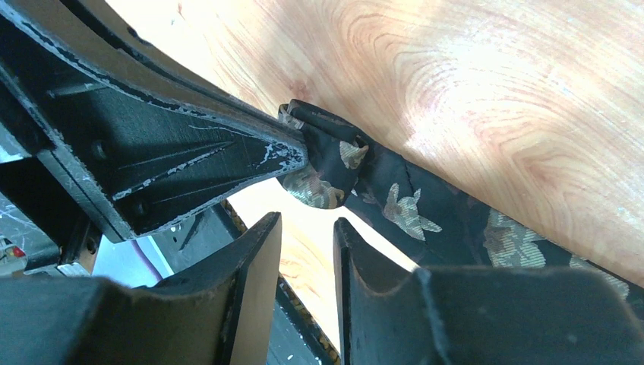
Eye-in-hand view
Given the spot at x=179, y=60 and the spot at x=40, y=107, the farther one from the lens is the spot at x=179, y=60.
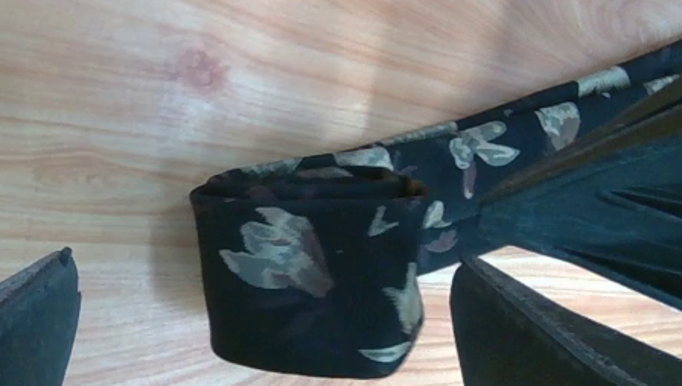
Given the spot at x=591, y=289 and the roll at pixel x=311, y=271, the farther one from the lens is the spot at x=591, y=289.
